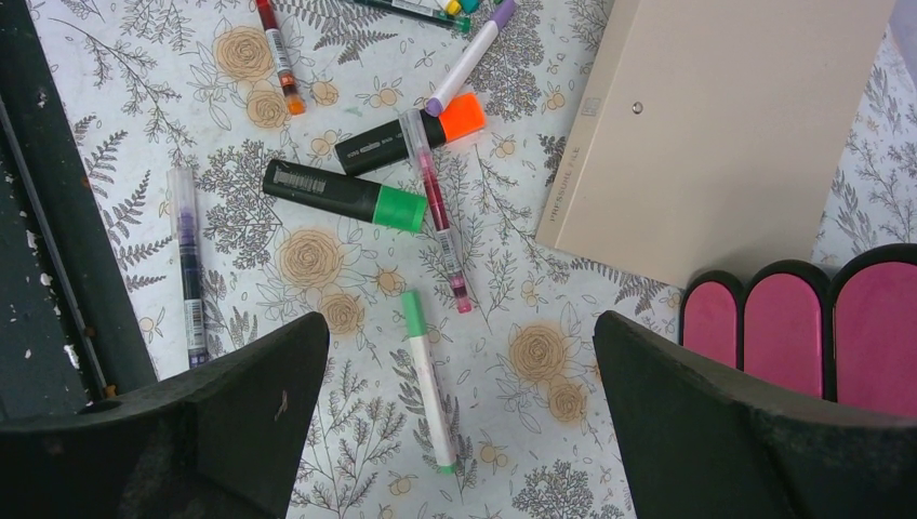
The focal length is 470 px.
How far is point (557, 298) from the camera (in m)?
0.345
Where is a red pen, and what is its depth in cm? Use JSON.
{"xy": [268, 22], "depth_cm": 31.4}
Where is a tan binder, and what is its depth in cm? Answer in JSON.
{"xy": [727, 81], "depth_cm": 33.9}
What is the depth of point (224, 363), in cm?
10.0
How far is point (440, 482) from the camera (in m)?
0.311
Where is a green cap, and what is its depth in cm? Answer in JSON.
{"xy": [399, 213], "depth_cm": 31.0}
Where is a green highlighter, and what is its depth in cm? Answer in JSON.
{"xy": [443, 451], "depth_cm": 30.4}
